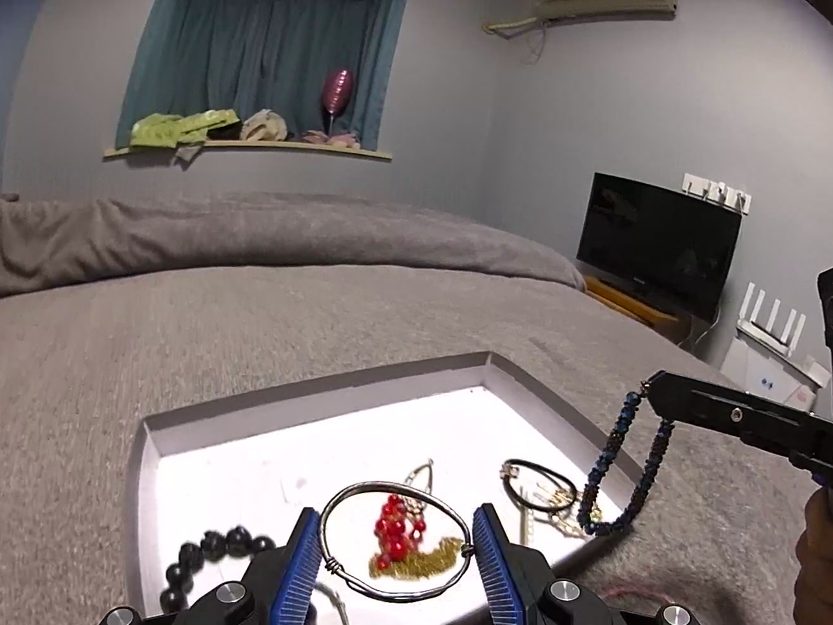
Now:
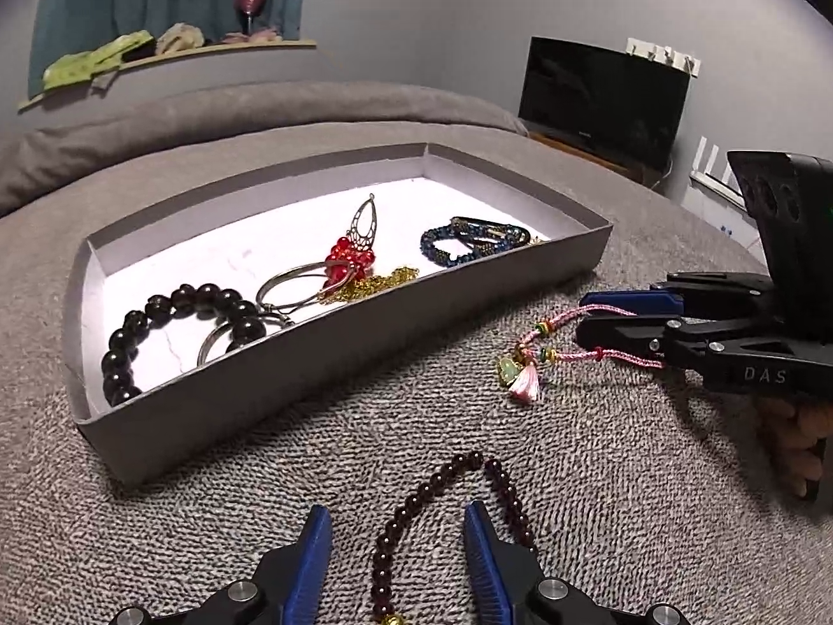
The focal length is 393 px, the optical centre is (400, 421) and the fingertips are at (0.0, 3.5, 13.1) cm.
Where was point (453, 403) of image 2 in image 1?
out of view
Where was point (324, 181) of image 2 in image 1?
[386, 391]
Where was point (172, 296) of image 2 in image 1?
[228, 537]
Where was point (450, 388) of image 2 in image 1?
out of view
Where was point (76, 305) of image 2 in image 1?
[132, 505]
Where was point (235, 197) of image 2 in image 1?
[297, 402]
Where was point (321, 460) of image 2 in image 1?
out of view
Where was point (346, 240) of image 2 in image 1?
[400, 498]
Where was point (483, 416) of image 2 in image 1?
out of view
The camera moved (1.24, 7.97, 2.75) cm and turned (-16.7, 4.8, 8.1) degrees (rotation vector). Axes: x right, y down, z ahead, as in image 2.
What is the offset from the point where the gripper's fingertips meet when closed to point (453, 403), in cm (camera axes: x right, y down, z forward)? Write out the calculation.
Match in image 1: out of view, so can't triangulate
Depth ≈ 14.5 cm
Right of the camera = (x − centre x) × depth / focal length = (453 − 400) × 14.5 / 393 = 2.0 cm
Down from the camera = (y − centre y) × depth / focal length = (403 − 421) × 14.5 / 393 = -0.7 cm
From the fingertips = (right, down, depth) − fingertips = (2.0, -0.7, 14.5) − (0.0, 3.5, 13.1) = (2.0, -4.2, 1.4) cm
Would the fingertips close on that exact spot? no
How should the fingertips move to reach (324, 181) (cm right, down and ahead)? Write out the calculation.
Match in image 1: (386, 391)
Lens distortion: too large to triangulate
Depth ≈ 26.2 cm
Right of the camera ≈ -6.0 cm
Down from the camera ≈ -18.7 cm
From the fingertips = (right, down, depth) − fingertips = (-6.0, -18.7, 26.2) − (0.0, 3.5, 13.1) = (-6.0, -22.2, 13.1) cm
Would the fingertips close on that exact spot? no
